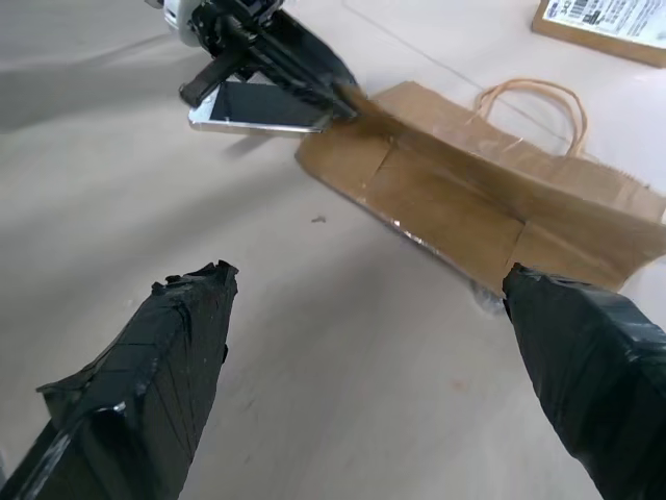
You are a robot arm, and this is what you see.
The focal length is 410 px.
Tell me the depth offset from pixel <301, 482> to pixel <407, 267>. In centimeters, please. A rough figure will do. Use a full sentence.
The depth of pixel <407, 267> exceeds that of pixel <301, 482> by 6 cm.
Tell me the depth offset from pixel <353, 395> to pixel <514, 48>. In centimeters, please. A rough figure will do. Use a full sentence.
The depth of pixel <514, 48> exceeds that of pixel <353, 395> by 19 cm.
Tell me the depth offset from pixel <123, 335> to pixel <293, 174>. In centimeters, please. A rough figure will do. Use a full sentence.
The depth of pixel <293, 174> exceeds that of pixel <123, 335> by 19 cm.
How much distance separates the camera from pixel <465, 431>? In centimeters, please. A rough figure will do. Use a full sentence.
The z-distance from the camera to pixel <465, 431> is 17 cm.
